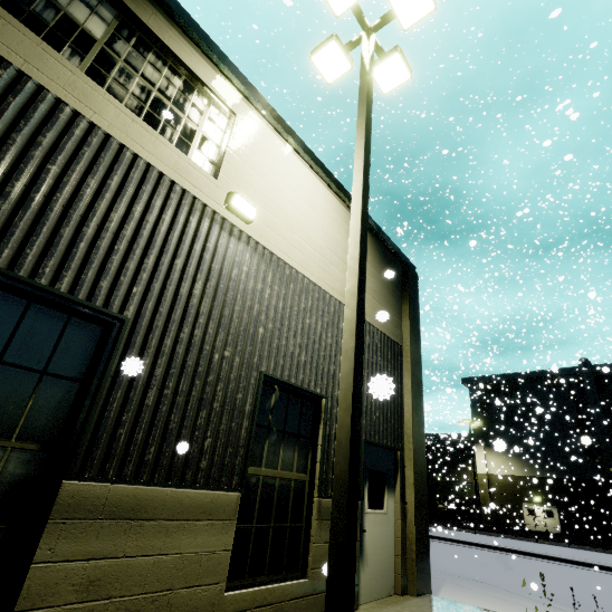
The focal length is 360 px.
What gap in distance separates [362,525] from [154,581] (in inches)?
156

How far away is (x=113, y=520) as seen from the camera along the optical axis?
338 cm

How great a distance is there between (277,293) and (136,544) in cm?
356

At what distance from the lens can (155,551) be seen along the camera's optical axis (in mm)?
3600

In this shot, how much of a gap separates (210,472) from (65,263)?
272cm

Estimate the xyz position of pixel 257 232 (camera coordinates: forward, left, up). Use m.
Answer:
(5.72, 0.76, 1.17)

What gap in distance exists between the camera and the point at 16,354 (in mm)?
3232

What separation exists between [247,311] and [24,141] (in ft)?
9.79

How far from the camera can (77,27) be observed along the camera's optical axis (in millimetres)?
4311

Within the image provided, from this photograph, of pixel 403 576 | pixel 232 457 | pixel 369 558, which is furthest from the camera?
pixel 403 576

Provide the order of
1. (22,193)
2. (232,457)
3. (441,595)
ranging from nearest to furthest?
(22,193) → (232,457) → (441,595)

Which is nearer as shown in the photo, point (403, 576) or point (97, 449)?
point (97, 449)

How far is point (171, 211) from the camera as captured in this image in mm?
4577

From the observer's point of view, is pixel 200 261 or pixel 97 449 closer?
pixel 97 449

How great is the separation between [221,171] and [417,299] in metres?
6.55

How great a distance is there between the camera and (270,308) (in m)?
5.58

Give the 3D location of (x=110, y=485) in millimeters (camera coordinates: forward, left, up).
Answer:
(3424, 1812, -1661)

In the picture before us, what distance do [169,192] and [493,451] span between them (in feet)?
148

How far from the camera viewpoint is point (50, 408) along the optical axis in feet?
10.9

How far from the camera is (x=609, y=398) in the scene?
113ft

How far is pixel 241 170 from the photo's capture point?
575 cm

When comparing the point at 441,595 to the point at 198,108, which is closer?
the point at 198,108

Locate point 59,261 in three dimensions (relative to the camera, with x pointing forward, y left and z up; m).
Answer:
(3.50, 2.33, 0.42)
